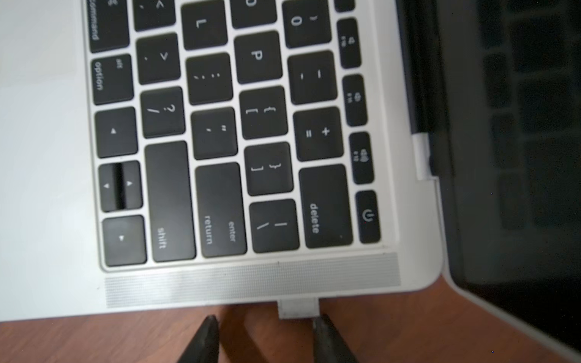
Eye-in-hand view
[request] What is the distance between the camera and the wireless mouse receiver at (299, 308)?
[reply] It's roughly 95 millimetres from the lens.
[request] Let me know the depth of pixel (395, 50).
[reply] Somewhere near 92 millimetres.
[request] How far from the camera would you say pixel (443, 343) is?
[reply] Roughly 99 millimetres.
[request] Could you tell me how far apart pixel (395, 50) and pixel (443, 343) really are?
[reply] ~100 millimetres
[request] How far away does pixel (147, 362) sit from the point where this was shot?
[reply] Somewhere near 96 millimetres.
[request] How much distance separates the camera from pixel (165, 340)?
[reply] The camera is 96 millimetres from pixel (165, 340).
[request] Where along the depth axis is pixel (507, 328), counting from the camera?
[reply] Around 99 millimetres.
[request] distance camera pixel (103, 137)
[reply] 90 millimetres from the camera.
